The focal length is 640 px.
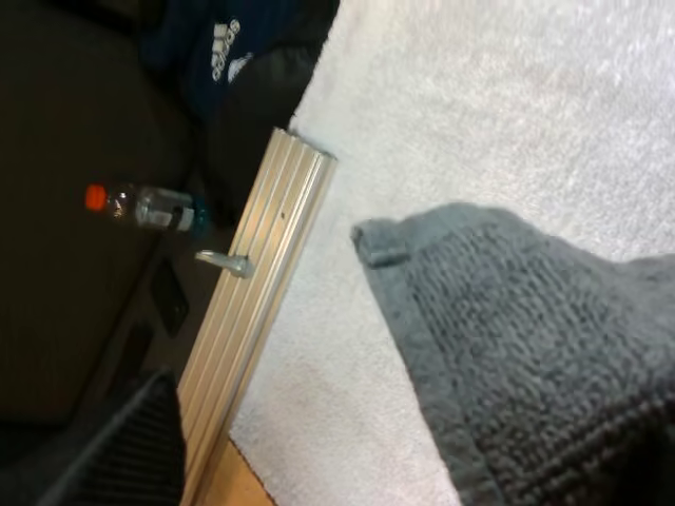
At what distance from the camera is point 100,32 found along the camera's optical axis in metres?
1.018

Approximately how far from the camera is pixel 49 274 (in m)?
1.153

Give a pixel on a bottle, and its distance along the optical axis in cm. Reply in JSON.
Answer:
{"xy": [142, 206], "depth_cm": 107.0}

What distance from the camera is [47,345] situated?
1.242 metres

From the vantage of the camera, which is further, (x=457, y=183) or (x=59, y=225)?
(x=59, y=225)

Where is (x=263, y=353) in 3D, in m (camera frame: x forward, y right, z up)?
(0.534, -0.068, -0.076)

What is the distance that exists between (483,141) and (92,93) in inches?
33.38

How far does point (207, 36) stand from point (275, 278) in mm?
605

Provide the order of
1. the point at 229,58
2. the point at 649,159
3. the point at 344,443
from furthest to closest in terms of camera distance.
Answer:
the point at 229,58, the point at 344,443, the point at 649,159

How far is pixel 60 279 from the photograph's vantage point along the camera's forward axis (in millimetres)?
1170

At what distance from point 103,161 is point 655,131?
0.974 meters

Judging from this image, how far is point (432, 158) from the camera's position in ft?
1.343

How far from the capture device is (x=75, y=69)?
1.015 metres

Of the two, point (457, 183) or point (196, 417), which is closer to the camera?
point (457, 183)

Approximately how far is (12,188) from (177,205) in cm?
25.6

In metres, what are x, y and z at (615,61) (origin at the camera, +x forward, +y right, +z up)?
(0.322, 0.134, 0.100)

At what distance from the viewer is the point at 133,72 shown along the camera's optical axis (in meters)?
1.066

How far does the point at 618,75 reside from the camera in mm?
320
